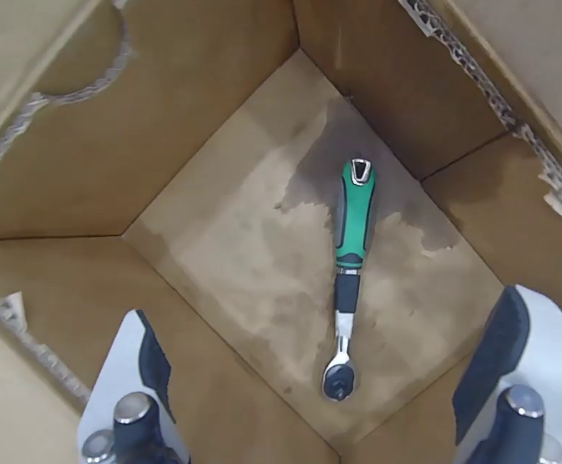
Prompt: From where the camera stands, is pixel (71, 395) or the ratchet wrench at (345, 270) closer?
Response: pixel (71, 395)

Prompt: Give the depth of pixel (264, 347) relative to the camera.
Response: 307 mm

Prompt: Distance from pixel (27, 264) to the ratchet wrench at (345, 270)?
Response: 206 mm

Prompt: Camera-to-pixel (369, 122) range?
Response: 277 mm

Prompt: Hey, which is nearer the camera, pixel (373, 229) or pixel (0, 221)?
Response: pixel (0, 221)

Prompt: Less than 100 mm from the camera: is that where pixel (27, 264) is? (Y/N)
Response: N

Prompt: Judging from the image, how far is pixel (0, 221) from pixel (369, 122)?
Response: 244 mm

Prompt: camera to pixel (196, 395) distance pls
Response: 230 mm

